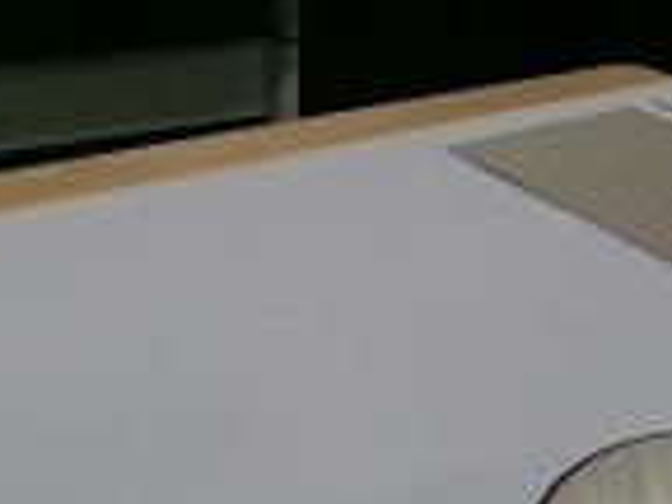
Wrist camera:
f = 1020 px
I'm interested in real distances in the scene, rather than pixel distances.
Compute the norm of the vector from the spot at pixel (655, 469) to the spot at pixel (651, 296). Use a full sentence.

The straight-line distance between the spot at pixel (655, 469) and the spot at pixel (651, 296) is 7.7 inches.

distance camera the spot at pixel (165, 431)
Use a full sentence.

The range from the camera to the spot at pixel (165, 431) is 12.7 inches.

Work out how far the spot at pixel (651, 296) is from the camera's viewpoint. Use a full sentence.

The estimated depth of the spot at pixel (651, 296) from the camera is 16.6 inches.

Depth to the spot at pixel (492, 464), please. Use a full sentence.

The range from the camera to the spot at pixel (492, 464) is 12.4 inches.

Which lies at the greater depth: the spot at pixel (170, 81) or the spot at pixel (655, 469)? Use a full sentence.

In terms of distance to the camera, between the spot at pixel (170, 81) and the spot at pixel (655, 469) the larger belongs to the spot at pixel (170, 81).

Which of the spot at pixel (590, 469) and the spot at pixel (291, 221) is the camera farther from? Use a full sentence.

In terms of distance to the camera, between the spot at pixel (590, 469) and the spot at pixel (291, 221) the larger belongs to the spot at pixel (291, 221).

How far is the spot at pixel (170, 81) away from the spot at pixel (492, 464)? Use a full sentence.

The straight-line distance between the spot at pixel (170, 81) and the spot at pixel (492, 464) is 64.8 inches.

